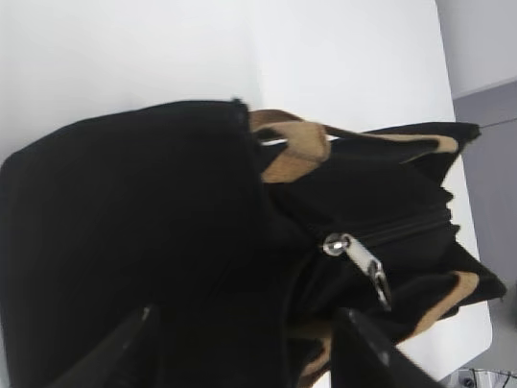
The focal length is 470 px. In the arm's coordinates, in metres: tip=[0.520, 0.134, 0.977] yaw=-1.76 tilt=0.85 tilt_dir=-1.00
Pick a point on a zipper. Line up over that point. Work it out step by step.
Zipper: pixel (400, 230)
Spot straight below the gripper: (16, 321)
Gap right in the image ≈ 0.129 m
Gap up in the image ≈ 0.048 m
Image right, in the arm's axes = (cos(yaw), sin(yaw)) = (cos(-1.76), sin(-1.76)) = (-0.188, -0.982)
Image up, in the arm's axes = (-sin(yaw), cos(yaw)) = (0.982, -0.188)
Move = gap right × image right + gap up × image up = 0.129 × (-0.188, -0.982) + 0.048 × (0.982, -0.188) = (0.023, -0.136) m
New position = tip + move = (0.520, 0.134) + (0.023, -0.136) = (0.543, -0.002) m
Length of the move = √(0.023² + (-0.136)²) = 0.138 m
Lined up before the move (within 0.02 m)? 0.138 ≥ 0.02, so no
